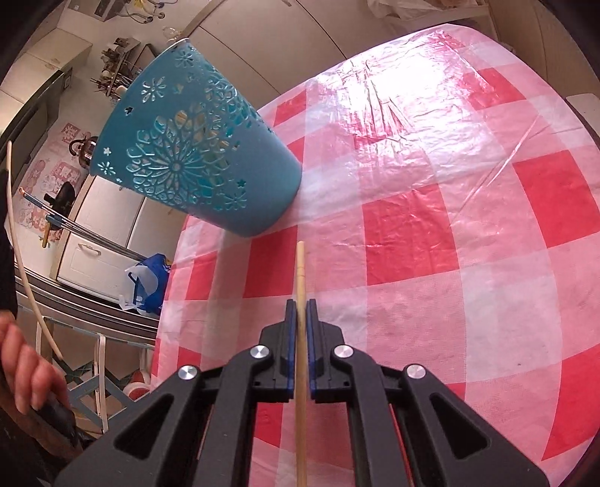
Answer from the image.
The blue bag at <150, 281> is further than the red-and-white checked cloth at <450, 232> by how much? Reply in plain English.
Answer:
Just about 55.6 cm.
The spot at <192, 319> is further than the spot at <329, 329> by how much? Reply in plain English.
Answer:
Just about 13.4 cm.
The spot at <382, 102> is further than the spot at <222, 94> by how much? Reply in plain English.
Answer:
Just about 5.0 cm.
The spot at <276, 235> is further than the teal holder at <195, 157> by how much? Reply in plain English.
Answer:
Just about 6.5 cm.
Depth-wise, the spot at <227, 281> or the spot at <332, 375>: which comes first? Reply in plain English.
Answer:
Closer: the spot at <332, 375>
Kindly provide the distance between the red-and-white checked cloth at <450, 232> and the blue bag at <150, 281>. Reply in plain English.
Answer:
Just about 82.6 cm.
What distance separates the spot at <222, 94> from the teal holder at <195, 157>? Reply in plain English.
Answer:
Roughly 5.0 cm in a straight line.
